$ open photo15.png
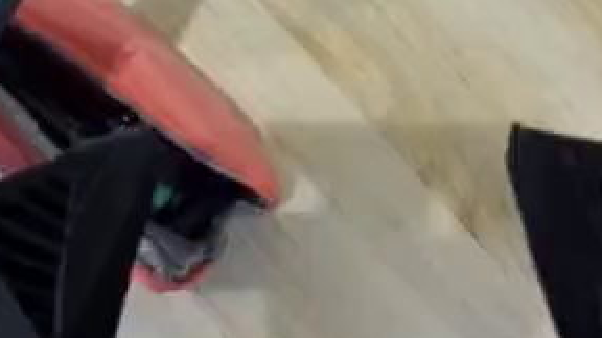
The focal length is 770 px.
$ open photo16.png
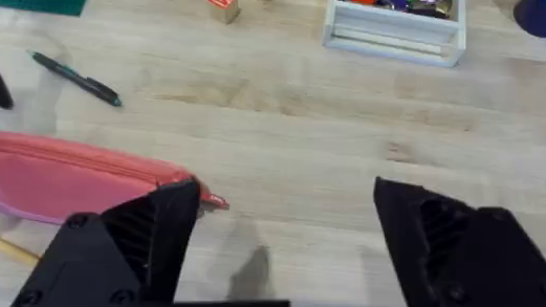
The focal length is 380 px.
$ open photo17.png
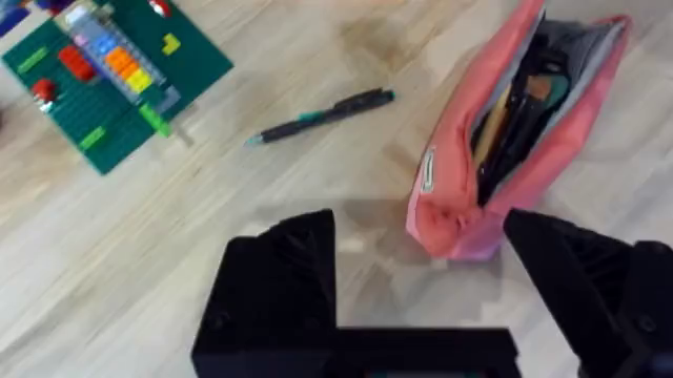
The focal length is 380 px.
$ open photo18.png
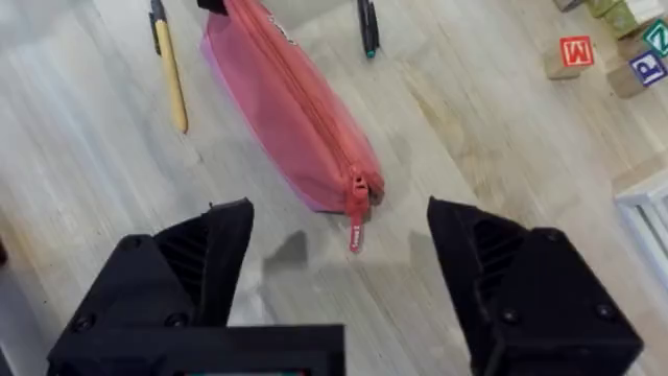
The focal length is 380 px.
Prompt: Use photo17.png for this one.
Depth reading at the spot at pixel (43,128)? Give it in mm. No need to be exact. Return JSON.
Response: {"result_mm": 361}

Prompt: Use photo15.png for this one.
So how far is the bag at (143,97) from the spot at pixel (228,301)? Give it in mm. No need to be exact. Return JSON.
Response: {"result_mm": 151}

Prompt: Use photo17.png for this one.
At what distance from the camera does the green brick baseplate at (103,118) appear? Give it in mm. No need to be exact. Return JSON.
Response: {"result_mm": 357}

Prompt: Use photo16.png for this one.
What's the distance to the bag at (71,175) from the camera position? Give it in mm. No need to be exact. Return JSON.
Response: {"result_mm": 360}

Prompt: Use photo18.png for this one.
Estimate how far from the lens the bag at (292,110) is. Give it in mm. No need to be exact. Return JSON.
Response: {"result_mm": 294}

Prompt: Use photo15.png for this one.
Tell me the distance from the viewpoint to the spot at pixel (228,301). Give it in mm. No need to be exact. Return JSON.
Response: {"result_mm": 431}

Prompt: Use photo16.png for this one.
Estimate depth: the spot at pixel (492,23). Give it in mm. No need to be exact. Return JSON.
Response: {"result_mm": 555}

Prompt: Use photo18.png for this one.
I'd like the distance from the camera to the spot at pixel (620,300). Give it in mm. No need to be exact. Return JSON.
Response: {"result_mm": 363}

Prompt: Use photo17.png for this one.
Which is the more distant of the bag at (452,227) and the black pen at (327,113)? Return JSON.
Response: {"result": "black pen"}

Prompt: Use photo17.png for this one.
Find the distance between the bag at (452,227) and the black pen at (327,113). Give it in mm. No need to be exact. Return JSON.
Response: {"result_mm": 159}

